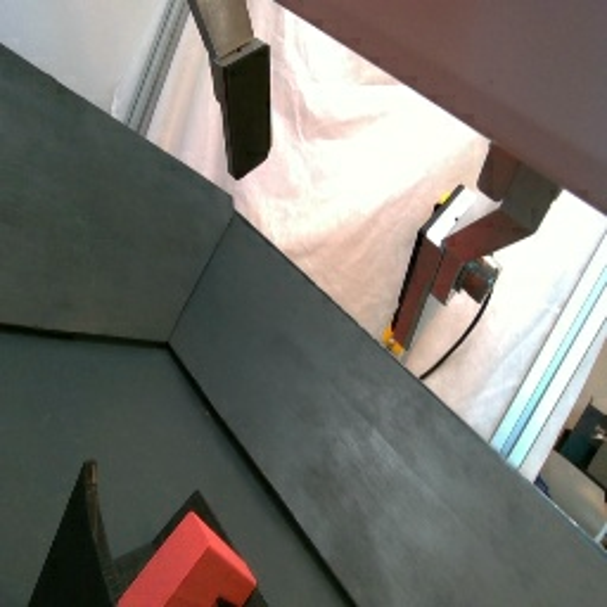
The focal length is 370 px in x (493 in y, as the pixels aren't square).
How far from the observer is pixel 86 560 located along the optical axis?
17.2 centimetres

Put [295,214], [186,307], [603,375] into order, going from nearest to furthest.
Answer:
[186,307] < [295,214] < [603,375]

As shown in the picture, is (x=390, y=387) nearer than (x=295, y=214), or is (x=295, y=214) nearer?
(x=390, y=387)

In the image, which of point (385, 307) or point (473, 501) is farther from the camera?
point (385, 307)

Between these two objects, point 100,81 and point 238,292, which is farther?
point 100,81

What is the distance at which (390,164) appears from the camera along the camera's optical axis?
0.589m

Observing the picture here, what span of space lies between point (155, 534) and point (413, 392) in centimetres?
30.6

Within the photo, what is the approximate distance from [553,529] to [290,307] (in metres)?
0.347

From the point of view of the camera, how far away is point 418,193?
560 mm

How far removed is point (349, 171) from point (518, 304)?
11.59 inches

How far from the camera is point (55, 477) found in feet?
0.853

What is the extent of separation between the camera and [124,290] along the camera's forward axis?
0.436m

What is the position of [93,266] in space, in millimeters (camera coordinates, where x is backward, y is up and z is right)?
(-407, 32, -223)

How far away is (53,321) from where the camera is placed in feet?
1.197

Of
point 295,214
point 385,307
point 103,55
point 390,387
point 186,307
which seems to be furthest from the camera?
point 103,55

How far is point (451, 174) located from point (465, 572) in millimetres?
398

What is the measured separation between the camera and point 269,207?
0.687m

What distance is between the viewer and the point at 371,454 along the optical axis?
0.405 m

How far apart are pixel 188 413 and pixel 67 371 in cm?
12.5

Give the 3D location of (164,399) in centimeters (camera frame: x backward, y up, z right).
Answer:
(-40.5, -7.7, -14.4)

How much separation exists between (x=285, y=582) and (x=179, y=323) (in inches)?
11.28

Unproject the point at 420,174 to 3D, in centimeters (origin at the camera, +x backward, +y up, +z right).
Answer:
(-56.5, 15.1, 19.0)

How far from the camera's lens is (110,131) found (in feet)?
1.453
